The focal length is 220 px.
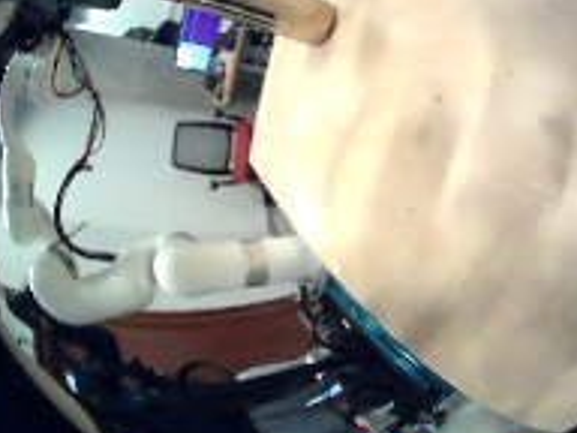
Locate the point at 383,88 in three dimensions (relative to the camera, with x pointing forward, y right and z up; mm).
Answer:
(239, 120, 158)

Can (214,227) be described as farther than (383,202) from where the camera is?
Yes

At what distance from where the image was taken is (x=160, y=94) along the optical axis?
2.070m

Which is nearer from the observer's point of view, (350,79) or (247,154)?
(350,79)

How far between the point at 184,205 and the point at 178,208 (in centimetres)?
6.4

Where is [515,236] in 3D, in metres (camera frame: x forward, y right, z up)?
(0.140, 0.183, -0.039)

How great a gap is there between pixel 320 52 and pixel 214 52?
1870 mm

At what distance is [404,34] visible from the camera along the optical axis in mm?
188

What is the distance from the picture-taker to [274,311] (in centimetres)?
181.8

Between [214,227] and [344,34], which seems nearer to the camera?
[344,34]

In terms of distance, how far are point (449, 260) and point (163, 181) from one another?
2.243 m

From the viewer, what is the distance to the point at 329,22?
296 mm

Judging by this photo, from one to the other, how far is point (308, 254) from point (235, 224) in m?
1.879

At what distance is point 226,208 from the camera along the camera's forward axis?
7.529 ft

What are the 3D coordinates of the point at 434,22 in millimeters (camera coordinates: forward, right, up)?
(148, 159, 204)

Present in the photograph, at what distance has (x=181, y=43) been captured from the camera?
1.493 meters

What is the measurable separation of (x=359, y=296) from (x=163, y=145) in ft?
7.600

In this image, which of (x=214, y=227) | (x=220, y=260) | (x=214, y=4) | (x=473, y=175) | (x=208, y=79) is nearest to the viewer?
(x=473, y=175)

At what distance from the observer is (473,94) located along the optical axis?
14.1 centimetres

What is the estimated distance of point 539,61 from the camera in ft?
0.253

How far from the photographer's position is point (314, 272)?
0.502 metres

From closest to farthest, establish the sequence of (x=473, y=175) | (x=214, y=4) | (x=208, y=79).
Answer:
(x=473, y=175)
(x=214, y=4)
(x=208, y=79)

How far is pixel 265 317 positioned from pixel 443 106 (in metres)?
1.849
